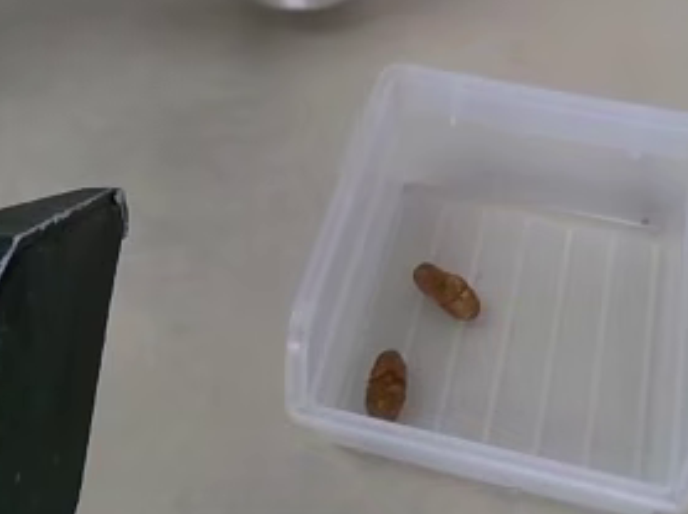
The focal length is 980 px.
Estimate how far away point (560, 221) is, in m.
0.300
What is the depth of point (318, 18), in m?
0.357
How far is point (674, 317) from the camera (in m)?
0.275
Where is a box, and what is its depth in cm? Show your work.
Location: (523, 295)
Endpoints: (487, 481), (554, 92)
Size in the image = sqrt((554 - 487)**2 + (481 - 92)**2) = 395 px
True size ~ 10.9 cm
Distance from the camera = focal length * true size / size in the image = 980 * 10.9 / 395 = 27.0 cm
